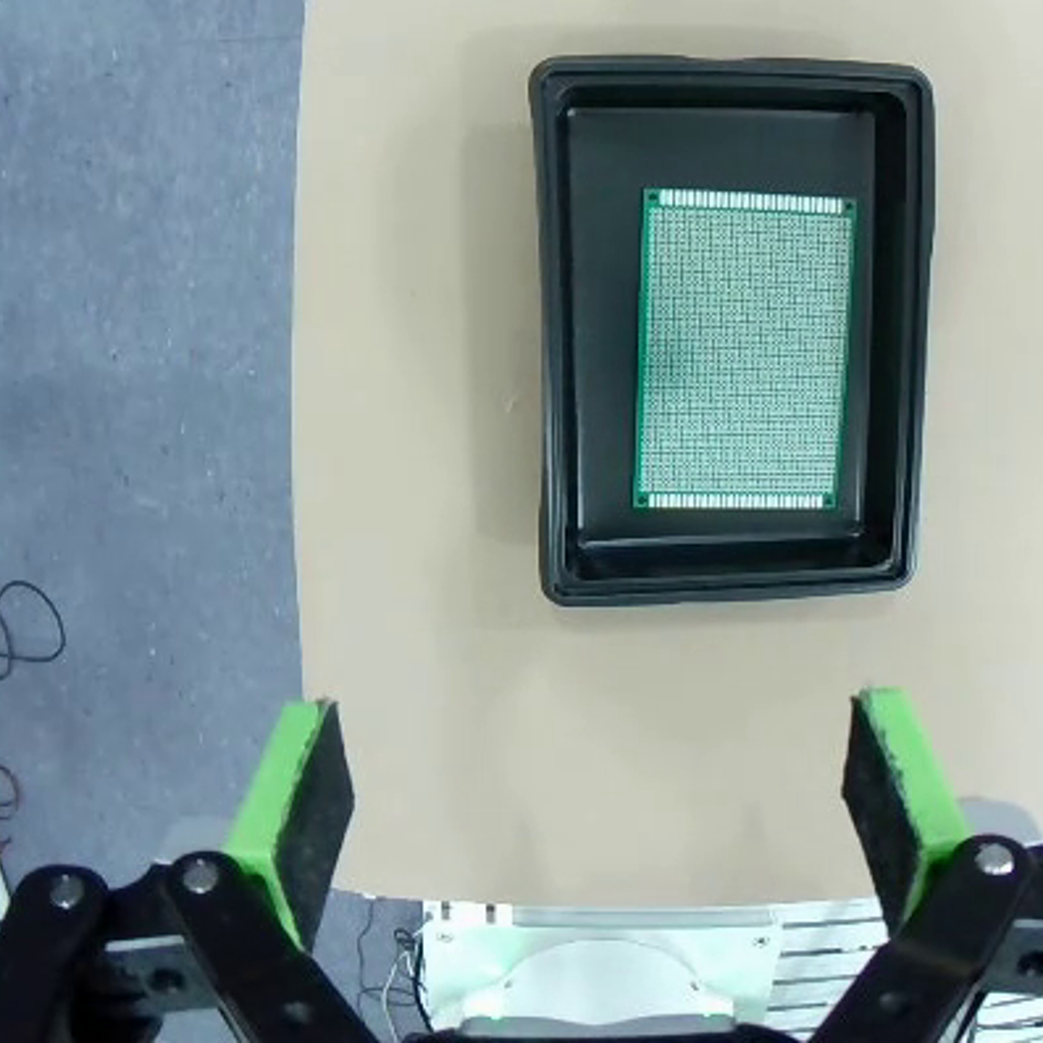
Prompt: Estimate the camera's range to the green board at pixel x=744, y=308. Tell me briefly.
Response: Roughly 34.5 cm from the viewpoint.

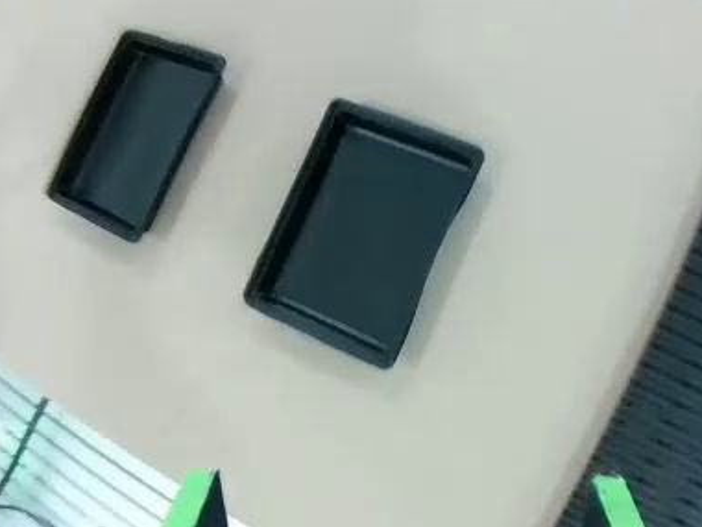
Prompt: Estimate the camera's range to the tray at pixel x=383, y=183. Tell me briefly.
Response: Roughly 54.6 cm from the viewpoint.

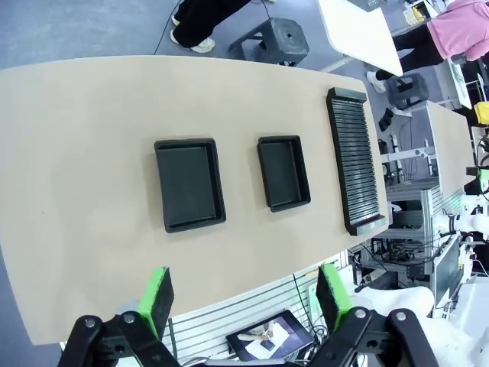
Prompt: Estimate the camera's range to the long black ribbed rack at pixel x=362, y=215. Tell me briefly.
Response: Roughly 86.1 cm from the viewpoint.

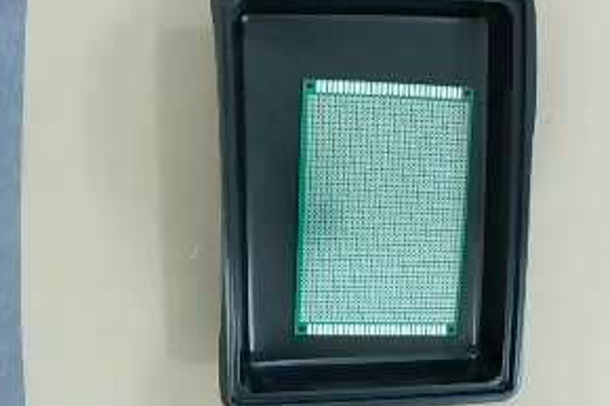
Prompt: Estimate the camera's range to the black tray at pixel x=287, y=28. Tell me briefly.
Response: Roughly 32.7 cm from the viewpoint.

